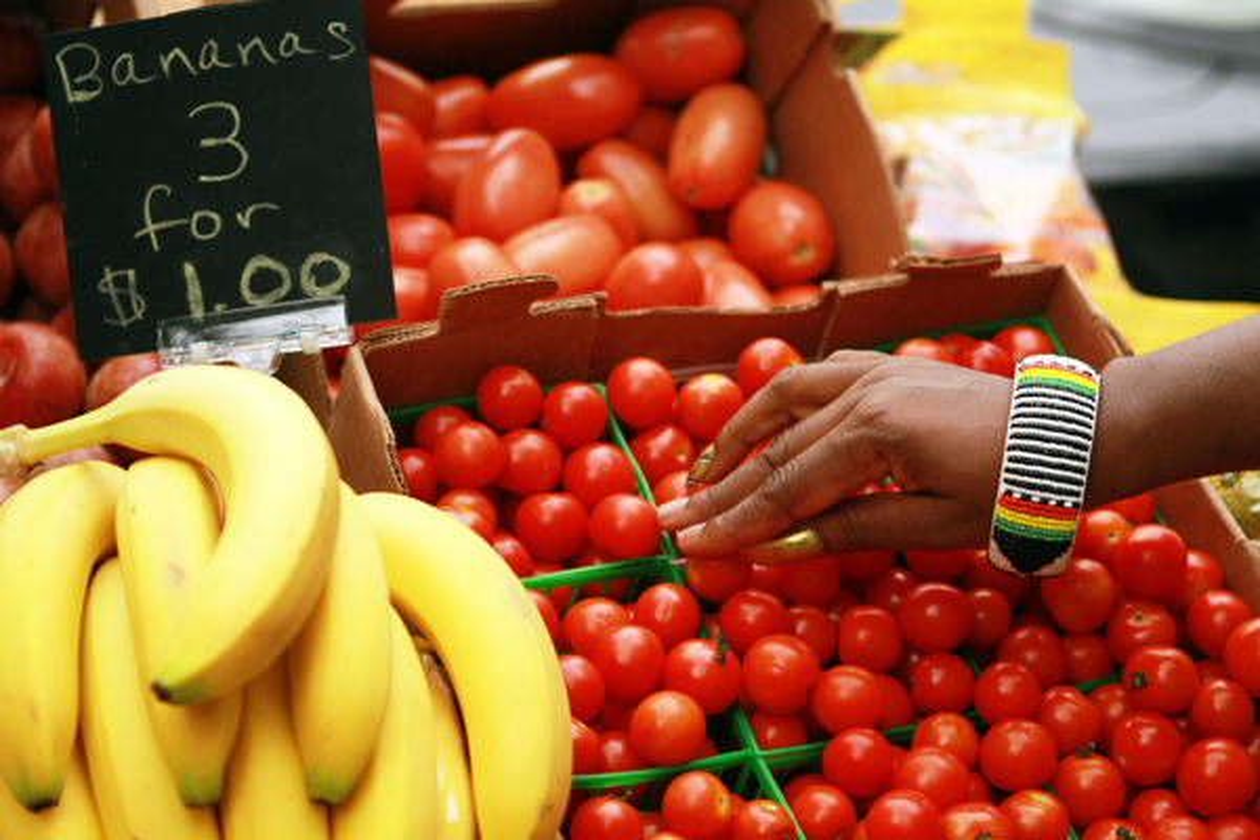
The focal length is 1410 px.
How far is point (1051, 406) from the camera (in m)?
0.43
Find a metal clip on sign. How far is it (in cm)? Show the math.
Location: (255, 334)
Edge pixels: (158, 347), (349, 324)
Size in pixels = √((349 - 158)² + (347 - 324)²) = 192 px
Actual size ≈ 6.9 cm
Distance = focal length · actual size / size in pixels = 1410 · 6.9 / 192 = 50.7 cm
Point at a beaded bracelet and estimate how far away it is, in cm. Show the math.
Location: (1044, 465)
Edge pixels: (1025, 574), (1061, 358)
Size in pixels = √((1061 - 1025)² + (574 - 358)²) = 219 px
Actual size ≈ 6.7 cm
Distance = focal length · actual size / size in pixels = 1410 · 6.7 / 219 = 43.1 cm
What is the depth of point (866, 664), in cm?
47.6
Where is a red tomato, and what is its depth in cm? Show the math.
Location: (568, 99)
Edge pixels: (488, 103), (641, 95)
Size in pixels = √((641 - 488)² + (103 - 95)²) = 153 px
Actual size ≈ 7.7 cm
Distance = focal length · actual size / size in pixels = 1410 · 7.7 / 153 = 71.0 cm
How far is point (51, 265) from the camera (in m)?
0.61
